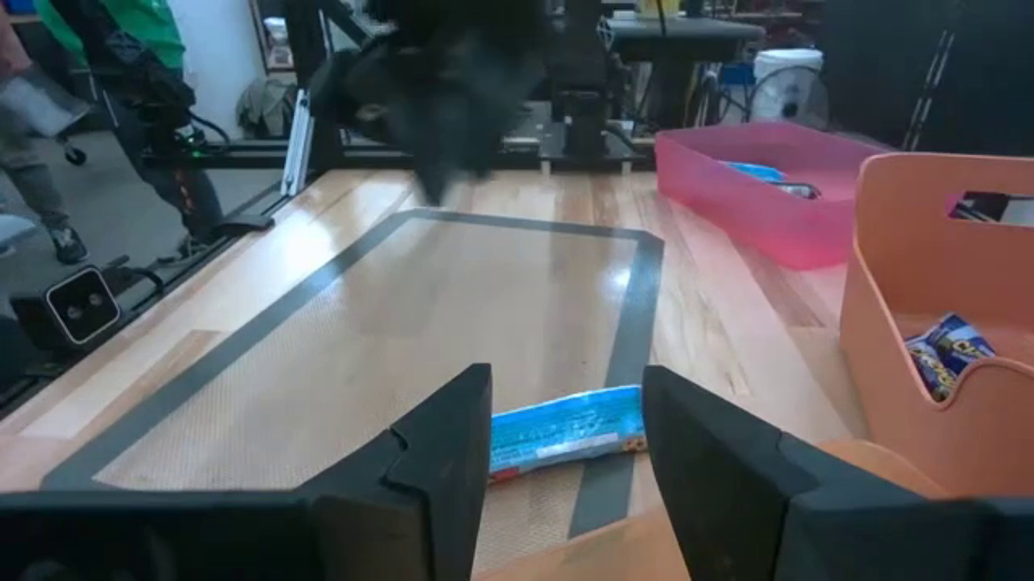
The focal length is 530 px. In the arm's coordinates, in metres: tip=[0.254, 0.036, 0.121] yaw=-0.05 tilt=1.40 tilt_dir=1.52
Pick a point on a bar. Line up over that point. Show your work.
Bar: at (566, 434)
Where the gripper would land: below the image
Error right in the image: about 0.015 m
Error up in the image: about 0.113 m
Image right, in the arm's axes = (cos(yaw), sin(yaw)) = (cos(-0.05), sin(-0.05)) = (0.999, -0.050)
Image up, in the arm's axes = (-sin(yaw), cos(yaw)) = (0.050, 0.999)
Move = error right * image right + error up * image up = 0.015 * (0.999, -0.050) + 0.113 * (0.050, 0.999) = (0.021, 0.112) m
Goal = tip + move = (0.254, 0.036) + (0.021, 0.112) = (0.275, 0.148) m
Length of the move = sqrt(0.021^2 + 0.112^2) = 0.114 m
Lined up to begin with (within 0.02 m)? 0.114 >= 0.02, so no
